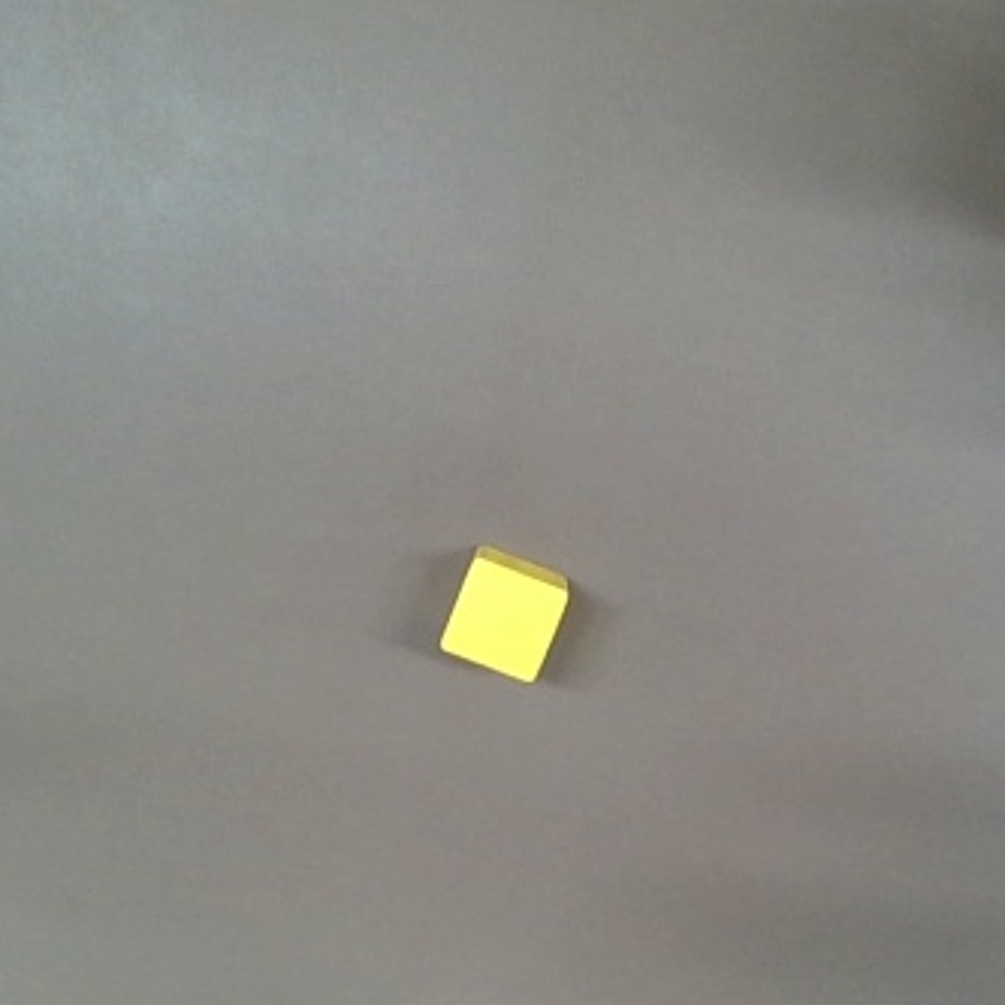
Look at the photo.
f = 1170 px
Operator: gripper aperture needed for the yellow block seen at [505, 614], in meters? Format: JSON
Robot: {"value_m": 0.050}
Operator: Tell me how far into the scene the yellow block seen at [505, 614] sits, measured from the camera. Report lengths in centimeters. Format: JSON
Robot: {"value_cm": 56.9}
